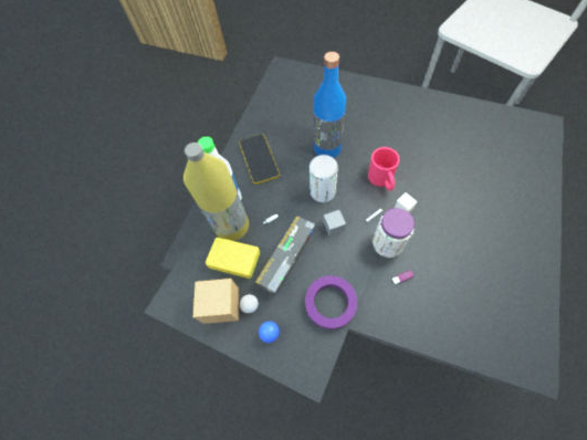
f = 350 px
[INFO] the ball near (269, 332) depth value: 0.73 m.
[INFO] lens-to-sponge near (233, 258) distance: 0.82 m.
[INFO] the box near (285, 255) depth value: 0.81 m.
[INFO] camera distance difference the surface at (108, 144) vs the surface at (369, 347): 0.52 m.
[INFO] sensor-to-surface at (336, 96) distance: 0.78 m.
